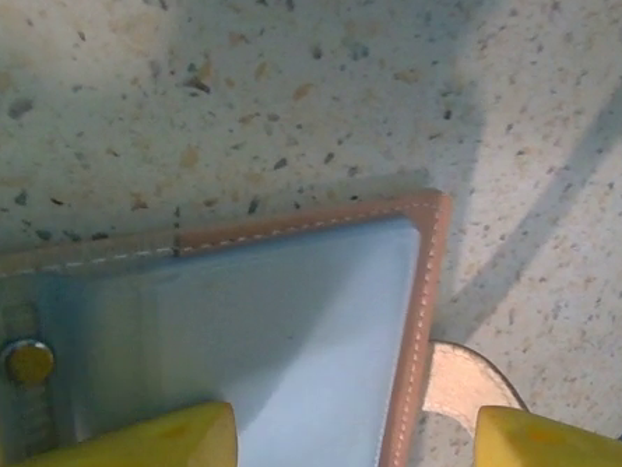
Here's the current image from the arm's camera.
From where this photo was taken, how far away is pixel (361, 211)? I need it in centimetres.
10.6 cm
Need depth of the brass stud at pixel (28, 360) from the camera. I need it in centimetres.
7.5 cm
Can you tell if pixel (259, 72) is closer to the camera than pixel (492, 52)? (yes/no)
yes
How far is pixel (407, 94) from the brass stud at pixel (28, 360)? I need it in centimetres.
7.6 cm
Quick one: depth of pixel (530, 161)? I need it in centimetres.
13.3 cm
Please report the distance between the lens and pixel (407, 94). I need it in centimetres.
10.2 cm
